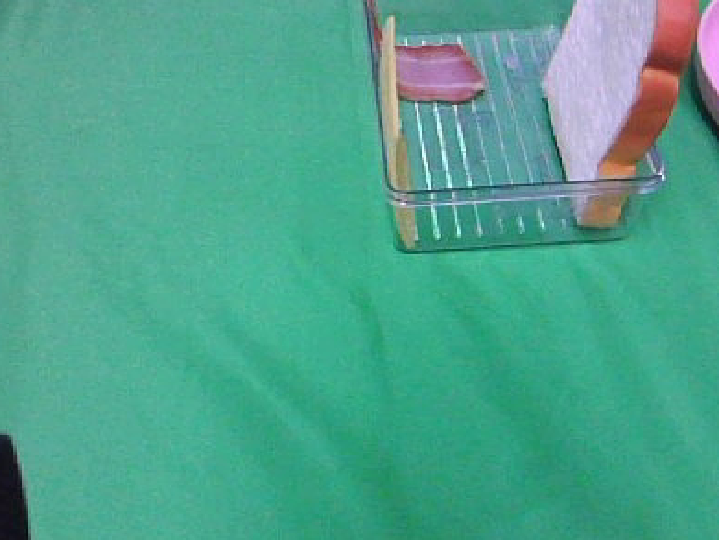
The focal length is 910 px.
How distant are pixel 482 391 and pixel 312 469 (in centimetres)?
8.4

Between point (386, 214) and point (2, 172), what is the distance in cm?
20.7

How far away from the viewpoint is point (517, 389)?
41.0cm

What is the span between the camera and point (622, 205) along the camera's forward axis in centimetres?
44.4

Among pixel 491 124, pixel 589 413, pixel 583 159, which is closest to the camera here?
pixel 589 413

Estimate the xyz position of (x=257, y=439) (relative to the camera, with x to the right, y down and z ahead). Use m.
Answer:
(-0.044, 0.073, 0.397)

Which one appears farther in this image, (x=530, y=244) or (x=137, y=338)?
(x=530, y=244)

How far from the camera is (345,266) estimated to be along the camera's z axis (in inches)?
17.88

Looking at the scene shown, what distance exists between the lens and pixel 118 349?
0.425 m

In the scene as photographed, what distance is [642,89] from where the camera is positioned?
1.292 ft

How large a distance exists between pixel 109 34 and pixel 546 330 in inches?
12.92

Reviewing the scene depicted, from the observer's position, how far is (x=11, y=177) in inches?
19.37

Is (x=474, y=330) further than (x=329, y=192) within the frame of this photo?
No

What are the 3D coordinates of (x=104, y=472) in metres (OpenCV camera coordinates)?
(-0.107, 0.085, 0.389)

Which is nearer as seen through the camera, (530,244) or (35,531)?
(35,531)

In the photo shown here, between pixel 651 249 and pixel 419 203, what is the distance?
0.125m

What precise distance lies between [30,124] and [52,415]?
0.190 m

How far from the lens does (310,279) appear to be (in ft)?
1.475

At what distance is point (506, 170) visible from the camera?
49.3 centimetres

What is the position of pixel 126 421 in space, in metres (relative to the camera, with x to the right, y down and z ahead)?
(-0.101, 0.066, 0.403)

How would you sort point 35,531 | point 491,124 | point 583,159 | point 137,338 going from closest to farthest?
point 35,531 < point 137,338 < point 583,159 < point 491,124

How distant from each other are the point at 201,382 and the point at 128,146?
0.161 metres

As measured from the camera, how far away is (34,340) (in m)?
0.429
